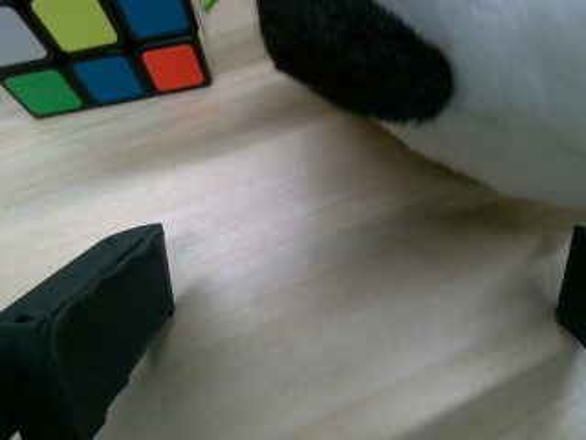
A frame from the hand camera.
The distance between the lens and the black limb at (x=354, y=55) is 0.054 metres.
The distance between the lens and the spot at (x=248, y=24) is 0.142 metres.
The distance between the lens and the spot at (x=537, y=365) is 0.086 metres.
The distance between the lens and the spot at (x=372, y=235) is 0.104 metres.
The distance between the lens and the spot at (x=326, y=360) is 0.091 metres.
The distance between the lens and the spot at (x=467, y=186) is 0.107 metres.
